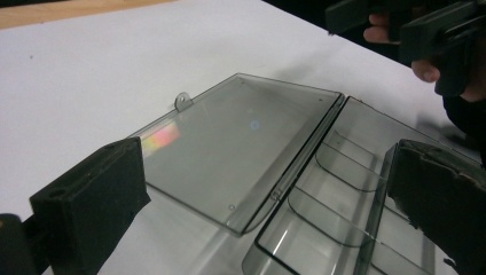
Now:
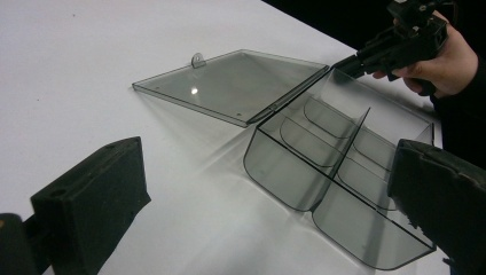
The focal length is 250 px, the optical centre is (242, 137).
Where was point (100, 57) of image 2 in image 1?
[61, 116]
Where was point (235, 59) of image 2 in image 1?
[230, 87]
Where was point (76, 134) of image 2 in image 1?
hidden
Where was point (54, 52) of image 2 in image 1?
out of view
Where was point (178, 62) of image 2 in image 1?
[159, 106]
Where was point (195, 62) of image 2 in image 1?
[179, 104]
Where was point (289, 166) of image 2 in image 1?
out of view
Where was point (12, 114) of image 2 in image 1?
out of view
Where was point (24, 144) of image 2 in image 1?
out of view
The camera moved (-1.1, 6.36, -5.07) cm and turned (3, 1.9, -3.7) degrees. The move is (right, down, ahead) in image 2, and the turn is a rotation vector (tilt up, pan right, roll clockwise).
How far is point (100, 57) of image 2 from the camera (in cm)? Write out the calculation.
Match in image 1: (61, 116)
Lens distortion: small
Corrected for the turn = (61, 116) rotated by (-3, -1.9, 3.7) degrees = (50, 117)
Shift in y = 117 − 57 = 60 px
Pixels from centre = 117 − 137 = -20 px
Depth = (focal length × move down − pixels from centre × move ahead) / shift = (250 × 6.36 − (-20) × (-5.07)) / 60 = (1590 − 101.4) / 60 = 1488.6 / 60 = 24.8 cm
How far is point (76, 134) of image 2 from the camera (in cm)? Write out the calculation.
Match in image 1: hidden, so can't triangulate
Depth by eye ≈ 17.4 cm
